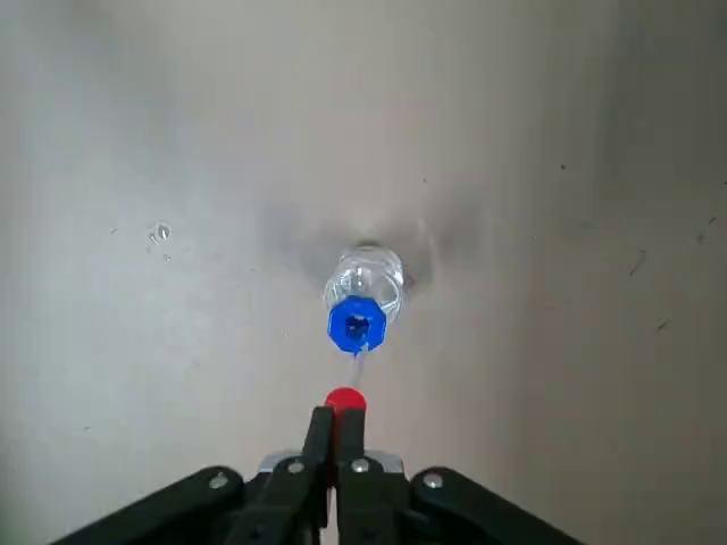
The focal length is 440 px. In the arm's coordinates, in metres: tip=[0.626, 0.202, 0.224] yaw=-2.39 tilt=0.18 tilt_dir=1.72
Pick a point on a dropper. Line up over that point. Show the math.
Dropper: at (347, 399)
Spot straight below the gripper: (369, 319)
Offset right in the picture: about 0.002 m
Offset up in the picture: about 0.011 m (measured in the arm's xy plane; from this camera angle, the point appears below the landing spot)
Picture right, in the arm's axes = (cos(yaw), sin(yaw)) = (cos(-2.39), sin(-2.39)) = (-0.731, -0.683)
Picture up, in the arm's axes = (-sin(yaw), cos(yaw)) = (0.683, -0.731)
Move = offset right * picture right + offset up * picture up = 0.002 * (-0.731, -0.683) + 0.011 * (0.683, -0.731) = (0.006, -0.009) m
Target = tip + move = (0.626, 0.202) + (0.006, -0.009) = (0.632, 0.193) m
Length of the move = sqrt(0.006^2 + (-0.009)^2) = 0.011 m
Lined up to begin with (within 0.02 m)? 0.011 < 0.02, so yes
